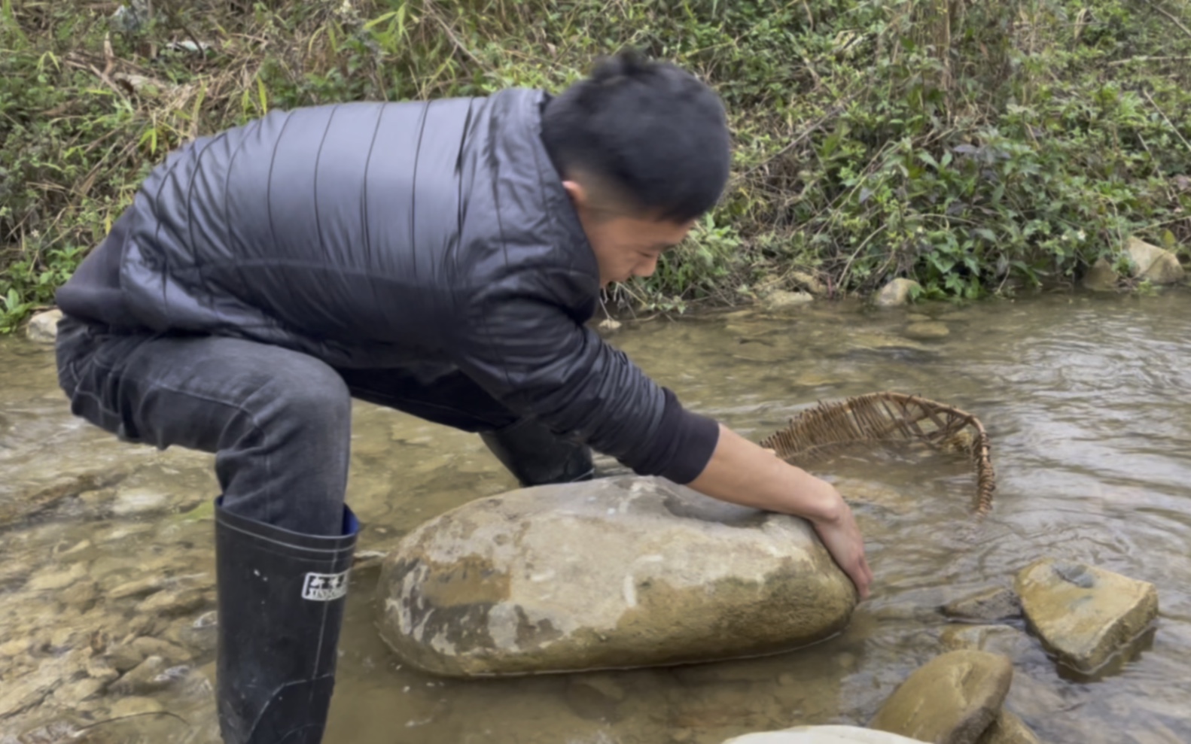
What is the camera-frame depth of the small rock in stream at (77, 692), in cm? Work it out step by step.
Edge pixels: (53, 705), (99, 678)
Physical span across the view: about 11.0 cm
Span in pixels = sqrt((99 - 53)^2 + (705 - 678)^2) = 53 px
Focal length: about 1060 px
Depth = focal length * physical span / span in pixels = 1060 * 11.0 / 53 = 220.0 cm
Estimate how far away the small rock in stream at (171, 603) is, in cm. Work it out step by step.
Edge pixels: (136, 606), (206, 601)
Physical span across the view: about 16.5 cm
Span in pixels = sqrt((206 - 136)^2 + (606 - 601)^2) = 70 px
Depth = focal length * physical span / span in pixels = 1060 * 16.5 / 70 = 249.9 cm
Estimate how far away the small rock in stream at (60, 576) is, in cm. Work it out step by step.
Edge pixels: (27, 587), (86, 569)
Physical span across the view: about 15.6 cm
Span in pixels = sqrt((86 - 27)^2 + (587 - 569)^2) = 62 px
Depth = focal length * physical span / span in pixels = 1060 * 15.6 / 62 = 266.7 cm
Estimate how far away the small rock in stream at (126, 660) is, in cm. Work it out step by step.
Edge pixels: (113, 667), (135, 646)
Physical span across the view: about 6.7 cm
Span in pixels = sqrt((135 - 113)^2 + (667 - 646)^2) = 30 px
Depth = focal length * physical span / span in pixels = 1060 * 6.7 / 30 = 236.7 cm
